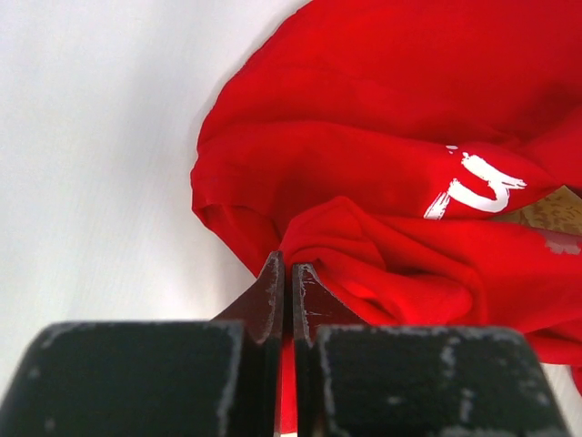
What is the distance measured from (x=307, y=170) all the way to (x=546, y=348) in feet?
0.653

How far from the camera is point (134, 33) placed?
0.852 ft

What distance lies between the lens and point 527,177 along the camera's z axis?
0.212 meters

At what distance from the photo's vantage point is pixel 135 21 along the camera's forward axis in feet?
0.851

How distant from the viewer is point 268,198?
0.248 meters

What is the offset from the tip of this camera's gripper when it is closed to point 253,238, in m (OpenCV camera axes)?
(-0.026, -0.006, 0.096)

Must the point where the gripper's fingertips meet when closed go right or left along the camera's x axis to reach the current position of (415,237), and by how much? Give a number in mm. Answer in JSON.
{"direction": "right", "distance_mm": 74}

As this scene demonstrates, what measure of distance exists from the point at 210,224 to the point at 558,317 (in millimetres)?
230

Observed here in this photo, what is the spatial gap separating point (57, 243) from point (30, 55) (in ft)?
0.467

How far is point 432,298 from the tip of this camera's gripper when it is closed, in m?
0.095

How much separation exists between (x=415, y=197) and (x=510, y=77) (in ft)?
0.395

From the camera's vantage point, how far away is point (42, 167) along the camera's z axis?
0.881ft

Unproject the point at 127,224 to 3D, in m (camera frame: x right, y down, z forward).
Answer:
(-0.126, 0.002, 0.268)

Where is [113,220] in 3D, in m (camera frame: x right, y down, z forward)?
(-0.138, 0.000, 0.269)

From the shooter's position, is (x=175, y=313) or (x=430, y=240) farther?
(x=175, y=313)

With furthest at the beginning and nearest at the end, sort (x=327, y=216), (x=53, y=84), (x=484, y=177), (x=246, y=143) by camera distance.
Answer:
(x=53, y=84) → (x=246, y=143) → (x=484, y=177) → (x=327, y=216)

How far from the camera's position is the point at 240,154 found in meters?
0.238

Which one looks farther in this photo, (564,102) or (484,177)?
(564,102)

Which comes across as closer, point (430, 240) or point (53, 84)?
point (430, 240)

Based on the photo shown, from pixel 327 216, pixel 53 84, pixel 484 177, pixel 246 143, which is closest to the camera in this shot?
pixel 327 216

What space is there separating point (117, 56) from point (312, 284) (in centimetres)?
24.9

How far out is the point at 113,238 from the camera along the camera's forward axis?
0.270 metres

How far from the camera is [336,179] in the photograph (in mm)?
235

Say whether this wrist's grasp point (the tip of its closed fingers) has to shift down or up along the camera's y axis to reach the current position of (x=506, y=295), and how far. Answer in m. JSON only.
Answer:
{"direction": "down", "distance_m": 0.027}

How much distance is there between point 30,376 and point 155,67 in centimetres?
27.3

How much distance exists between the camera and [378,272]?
17.3cm

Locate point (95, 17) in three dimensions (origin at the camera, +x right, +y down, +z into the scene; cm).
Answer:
(-14.8, -15.1, 26.1)
